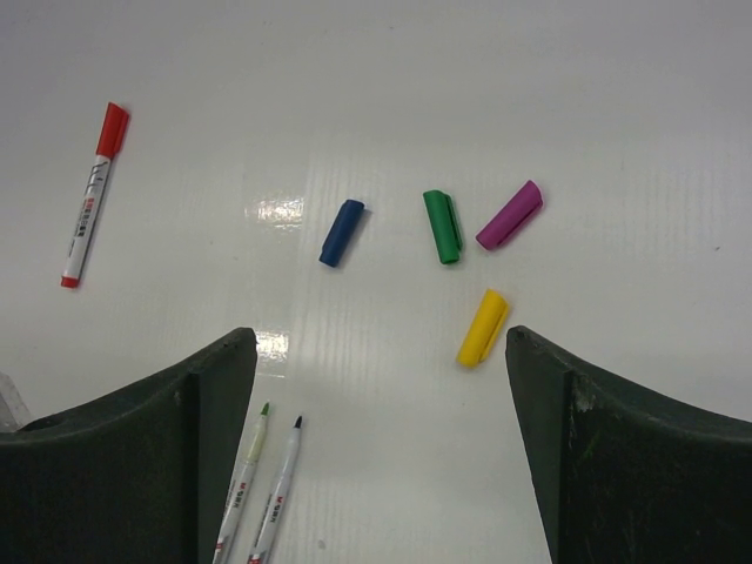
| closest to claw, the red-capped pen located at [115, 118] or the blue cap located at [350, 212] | The blue cap |
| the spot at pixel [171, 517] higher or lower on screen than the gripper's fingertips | Lower |
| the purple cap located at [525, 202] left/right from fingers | 8 centimeters right |
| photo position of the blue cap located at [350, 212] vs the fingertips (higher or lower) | Higher |
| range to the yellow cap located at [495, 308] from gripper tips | 11 centimeters |
